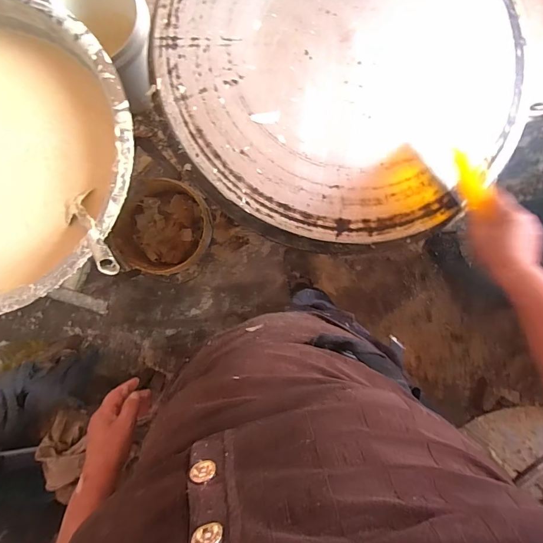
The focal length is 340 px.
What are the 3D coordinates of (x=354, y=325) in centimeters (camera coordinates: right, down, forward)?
(13.2, 8.0, 55.0)

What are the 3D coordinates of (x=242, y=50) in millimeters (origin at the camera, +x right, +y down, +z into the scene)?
(-46, -353, 508)

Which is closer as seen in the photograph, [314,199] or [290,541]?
[290,541]

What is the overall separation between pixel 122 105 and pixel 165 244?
1.857 ft

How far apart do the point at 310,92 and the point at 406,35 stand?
0.639 feet

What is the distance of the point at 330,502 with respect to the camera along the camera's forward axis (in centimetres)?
17.9

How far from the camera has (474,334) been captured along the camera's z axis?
1339mm

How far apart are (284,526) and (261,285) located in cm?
109.1

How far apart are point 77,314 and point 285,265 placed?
2.440 feet

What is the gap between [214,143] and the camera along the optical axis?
52.1 centimetres

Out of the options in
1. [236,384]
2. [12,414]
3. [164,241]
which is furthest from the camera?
[164,241]

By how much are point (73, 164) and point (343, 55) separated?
51.3 centimetres

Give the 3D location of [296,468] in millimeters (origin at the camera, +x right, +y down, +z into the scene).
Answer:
(14, 103, 199)

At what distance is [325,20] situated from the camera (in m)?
0.501

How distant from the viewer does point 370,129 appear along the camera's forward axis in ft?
1.721

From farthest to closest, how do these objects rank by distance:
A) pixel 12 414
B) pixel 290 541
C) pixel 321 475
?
pixel 12 414 > pixel 321 475 > pixel 290 541

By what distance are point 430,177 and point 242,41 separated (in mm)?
375

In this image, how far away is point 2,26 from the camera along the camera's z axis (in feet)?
1.979

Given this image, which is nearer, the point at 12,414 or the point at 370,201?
the point at 370,201

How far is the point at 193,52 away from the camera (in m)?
0.509

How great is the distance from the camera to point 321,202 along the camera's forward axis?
0.536 m

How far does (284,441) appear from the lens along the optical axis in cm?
21.6

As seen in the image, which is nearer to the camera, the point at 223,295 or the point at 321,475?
the point at 321,475
